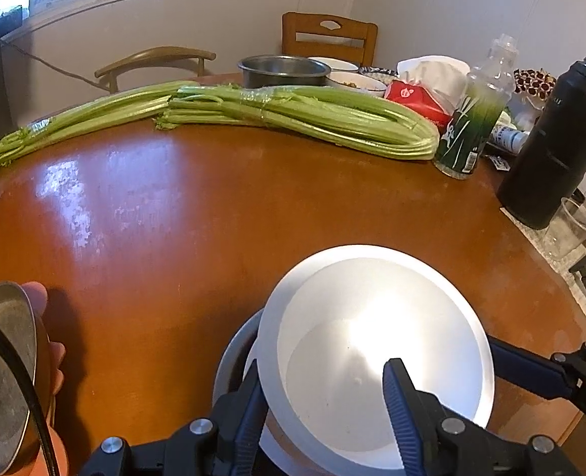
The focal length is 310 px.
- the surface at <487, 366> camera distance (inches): 4
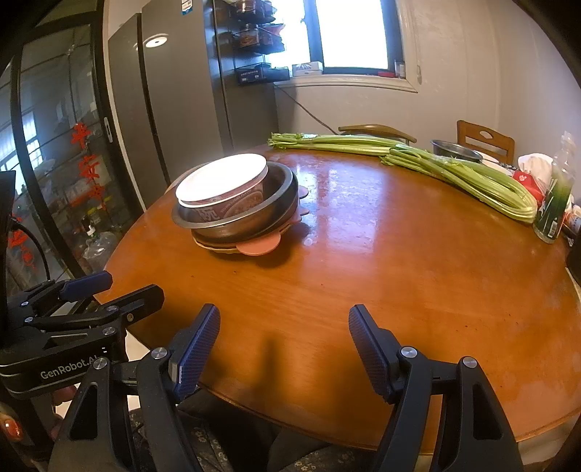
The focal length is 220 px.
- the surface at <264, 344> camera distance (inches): 7
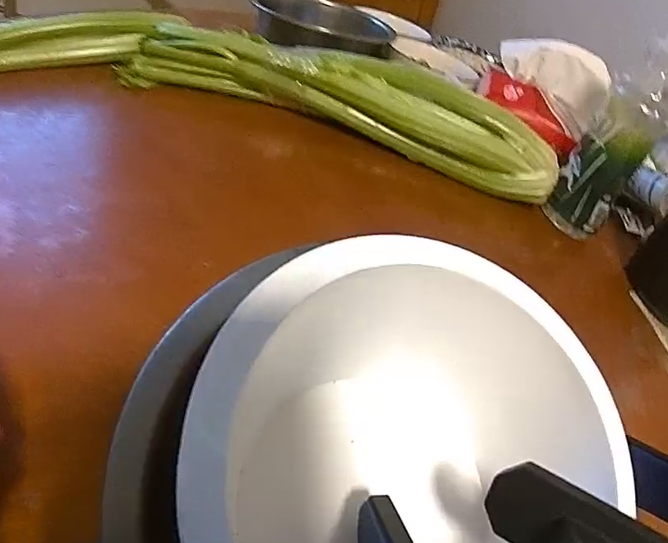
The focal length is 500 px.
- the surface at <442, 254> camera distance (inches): 5
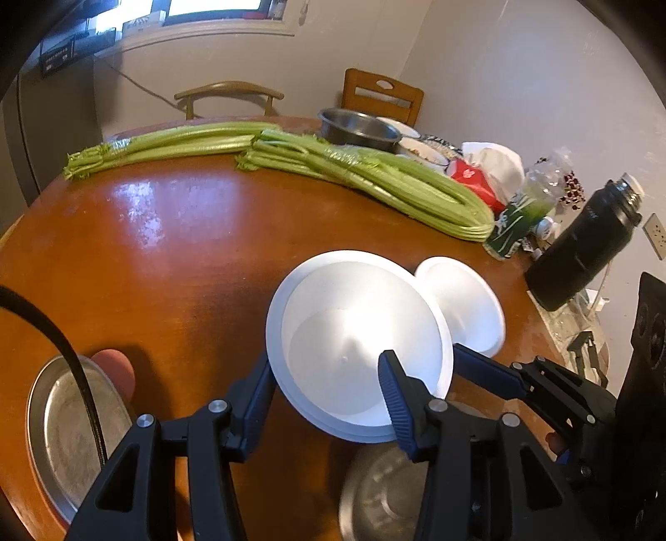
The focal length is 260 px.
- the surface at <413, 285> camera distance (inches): 6
